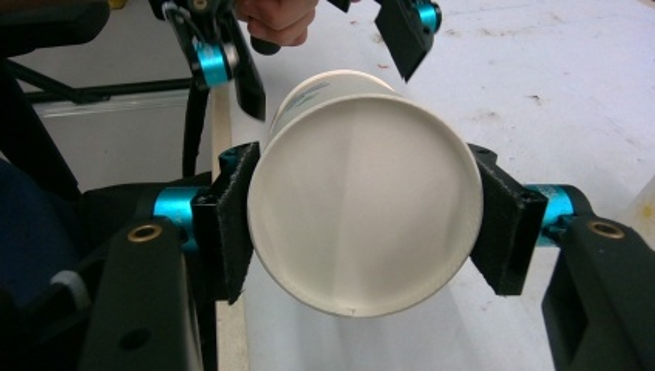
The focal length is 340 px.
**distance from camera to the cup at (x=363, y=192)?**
I'd say 8.3 centimeters.

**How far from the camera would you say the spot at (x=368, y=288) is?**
It's 8.8 centimeters away.

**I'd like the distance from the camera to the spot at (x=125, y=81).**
Looks like 135.5 centimeters.

